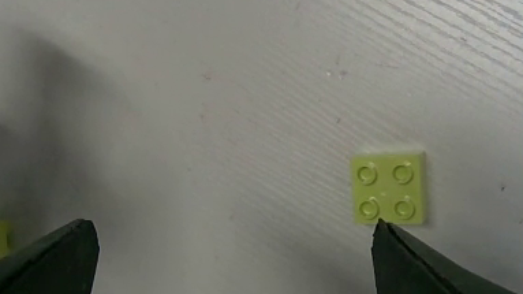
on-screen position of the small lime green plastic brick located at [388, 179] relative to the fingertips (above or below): above
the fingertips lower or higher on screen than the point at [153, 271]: higher
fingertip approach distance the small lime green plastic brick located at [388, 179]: 69 mm
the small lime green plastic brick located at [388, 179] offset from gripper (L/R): right 65 mm
